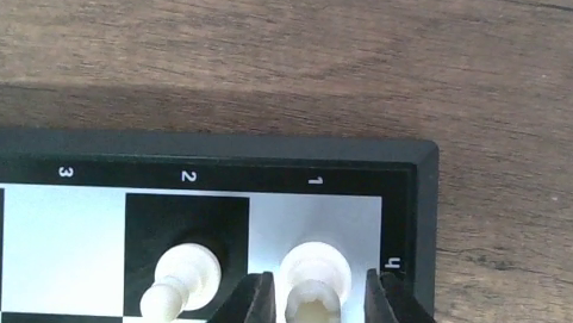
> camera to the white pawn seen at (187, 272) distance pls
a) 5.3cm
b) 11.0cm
b
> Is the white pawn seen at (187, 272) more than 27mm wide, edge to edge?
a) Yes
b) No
b
